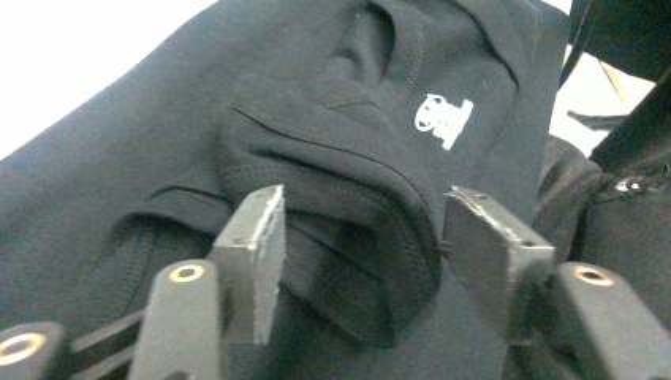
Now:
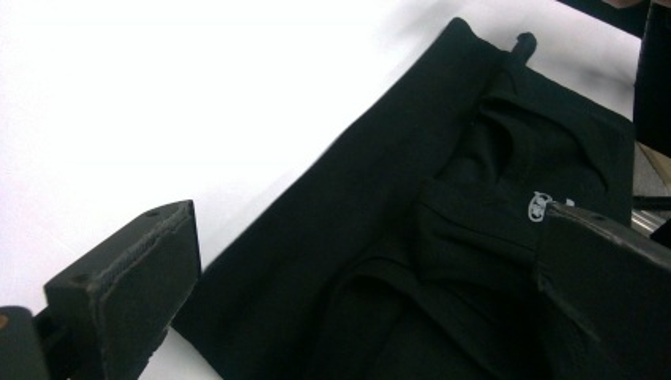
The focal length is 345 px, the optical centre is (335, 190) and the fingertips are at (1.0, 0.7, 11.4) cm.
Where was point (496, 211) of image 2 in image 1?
[345, 114]
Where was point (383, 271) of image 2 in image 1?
[178, 205]
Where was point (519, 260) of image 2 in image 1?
[369, 178]
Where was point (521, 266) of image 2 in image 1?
[372, 186]
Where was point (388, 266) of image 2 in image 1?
[186, 199]
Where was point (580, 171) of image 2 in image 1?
[483, 65]
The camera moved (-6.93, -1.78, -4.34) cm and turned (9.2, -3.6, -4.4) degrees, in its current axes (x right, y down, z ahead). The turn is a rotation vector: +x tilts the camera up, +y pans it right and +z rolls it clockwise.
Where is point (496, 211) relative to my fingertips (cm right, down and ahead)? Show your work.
Match in image 1: (345, 114)
Lens distortion: small
With the camera's turn undone = (345, 114) rotated by (-9.2, 3.6, 4.4) degrees = (370, 172)
Shift in x = 370 - 496 = -126 px
Pixels from centre = 370 - 335 = 35 px
Depth = (focal length · move right - pixels from centre · move ahead) / shift = (345 · (-6.93) - 35 · (-4.34)) / (-126) = (-2390.85 - (-151.9)) / (-126) = -2238.95 / (-126) = 17.8 cm
Right of the camera = (x - centre x) · depth / focal length = (496 - 335) · 17.8 / 345 = 8.3 cm
Down from the camera = (y - centre y) · depth / focal length = (211 - 190) · 17.8 / 345 = 1.1 cm
From the fingertips = (right, down, depth) - fingertips = (8.3, 1.1, 17.8) - (1.0, 0.7, 11.4) = (7.3, 0.4, 6.4) cm
If I closed now, would that point be between the fingertips? no
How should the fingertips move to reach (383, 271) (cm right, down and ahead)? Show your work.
Match in image 1: (178, 205)
Lens distortion: small
With the camera's turn undone = (178, 205) rotated by (-9.2, 3.6, 4.4) degrees = (198, 249)
Shift in x = 198 - 383 = -185 px
Pixels from centre = 198 - 335 = -137 px
Depth = (focal length · move right - pixels from centre · move ahead) / shift = (345 · (-6.93) - (-137) · (-4.34)) / (-185) = (-2390.85 - 594.58) / (-185) = -2985.43 / (-185) = 16.1 cm
Right of the camera = (x - centre x) · depth / focal length = (383 - 335) · 16.1 / 345 = 2.2 cm
Down from the camera = (y - centre y) · depth / focal length = (271 - 190) · 16.1 / 345 = 3.8 cm
From the fingertips = (right, down, depth) - fingertips = (2.2, 3.8, 16.1) - (1.0, 0.7, 11.4) = (1.2, 3.1, 4.7) cm
If I closed now, would that point be between the fingertips? no
